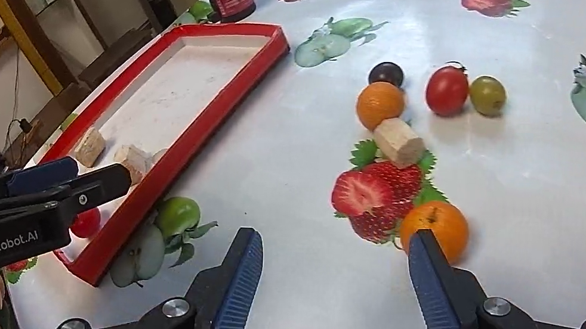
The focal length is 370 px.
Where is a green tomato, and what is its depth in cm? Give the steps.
Pixel: (488, 95)
Opposite edges: (487, 75), (487, 117)
Apparent size = 117 − 75 = 42 px
Actual size ≈ 2.8 cm
Depth = focal length × actual size / apparent size = 370 × 2.8 / 42 = 24.7 cm
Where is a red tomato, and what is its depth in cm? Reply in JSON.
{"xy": [85, 222], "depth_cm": 25.1}
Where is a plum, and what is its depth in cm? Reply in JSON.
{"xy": [386, 74], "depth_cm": 27.2}
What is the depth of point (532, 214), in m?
0.185
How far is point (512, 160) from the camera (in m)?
0.214
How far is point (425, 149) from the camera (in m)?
0.239
